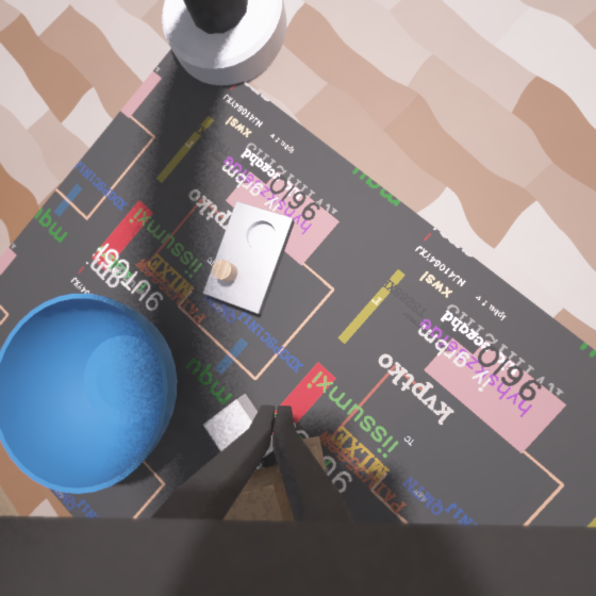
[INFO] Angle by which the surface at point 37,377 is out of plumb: 29°
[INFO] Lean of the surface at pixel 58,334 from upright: 29°
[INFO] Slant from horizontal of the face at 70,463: 70°
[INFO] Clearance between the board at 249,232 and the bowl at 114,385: 38 mm
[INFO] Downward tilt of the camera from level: 81°
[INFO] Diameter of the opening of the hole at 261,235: 21 mm
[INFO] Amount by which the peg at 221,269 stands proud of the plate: 14 mm
